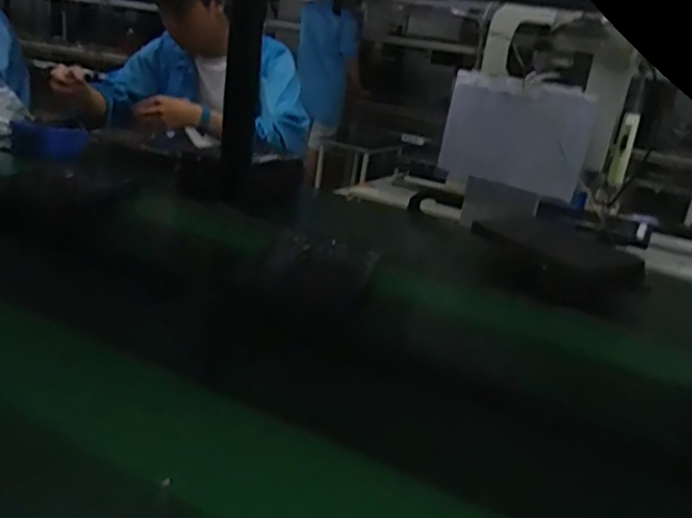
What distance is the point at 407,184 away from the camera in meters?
1.79

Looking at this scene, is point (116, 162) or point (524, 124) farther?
point (116, 162)

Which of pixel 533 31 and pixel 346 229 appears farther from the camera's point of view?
pixel 346 229

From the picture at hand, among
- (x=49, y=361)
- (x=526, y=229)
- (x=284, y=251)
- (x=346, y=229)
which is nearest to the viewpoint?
(x=49, y=361)

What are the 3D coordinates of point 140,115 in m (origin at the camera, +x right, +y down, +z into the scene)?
(-0.477, -0.334, 1.459)

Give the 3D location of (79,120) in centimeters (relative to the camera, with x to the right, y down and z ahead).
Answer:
(-67.0, -34.8, 158.0)

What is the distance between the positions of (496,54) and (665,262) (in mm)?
597

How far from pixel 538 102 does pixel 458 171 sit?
0.715 feet

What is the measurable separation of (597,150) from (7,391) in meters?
1.10

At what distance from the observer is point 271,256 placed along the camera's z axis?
0.90 meters

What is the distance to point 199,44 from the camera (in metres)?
1.67

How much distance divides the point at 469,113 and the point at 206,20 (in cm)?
74.4

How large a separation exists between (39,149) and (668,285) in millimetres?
1284

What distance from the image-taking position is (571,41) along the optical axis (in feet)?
4.05

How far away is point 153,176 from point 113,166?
37.3cm

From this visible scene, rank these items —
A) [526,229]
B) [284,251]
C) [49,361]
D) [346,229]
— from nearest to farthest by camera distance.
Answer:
[49,361] → [284,251] → [526,229] → [346,229]

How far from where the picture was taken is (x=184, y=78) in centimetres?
175.9

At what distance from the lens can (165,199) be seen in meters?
1.24

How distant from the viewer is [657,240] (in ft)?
4.88

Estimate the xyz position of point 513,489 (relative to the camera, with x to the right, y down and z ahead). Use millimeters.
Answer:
(192, 263, 718)

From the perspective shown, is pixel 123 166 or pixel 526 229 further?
pixel 123 166

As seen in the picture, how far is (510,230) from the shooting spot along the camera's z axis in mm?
1135

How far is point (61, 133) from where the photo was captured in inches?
55.22
